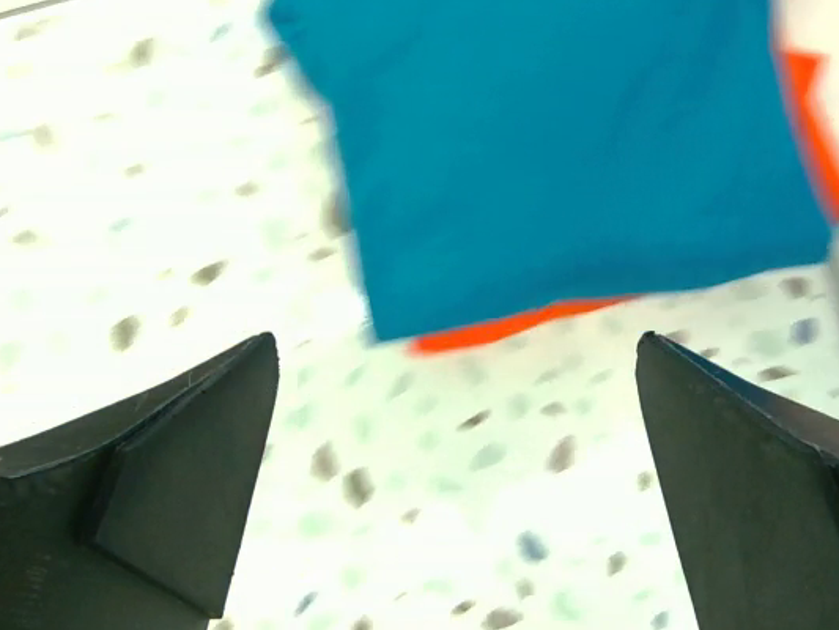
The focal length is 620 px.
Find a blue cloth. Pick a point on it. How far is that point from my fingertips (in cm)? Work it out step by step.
Where the fingertips would meet: at (455, 352), depth ≈ 14.9 cm
Blue cloth: at (540, 63), depth ≈ 29.5 cm
Ahead = object depth − fingertip depth = 29.5 − 14.9 = 14.6 cm
Right of the fingertips ≈ 3.9 cm
Down from the fingertips ≈ -12.0 cm
Total distance = √(ahead² + right² + down²) = √(14.6² + 3.9² + (-12.0)²) = 19.3 cm
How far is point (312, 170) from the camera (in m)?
0.36
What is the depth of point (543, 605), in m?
0.35
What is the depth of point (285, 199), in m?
0.35
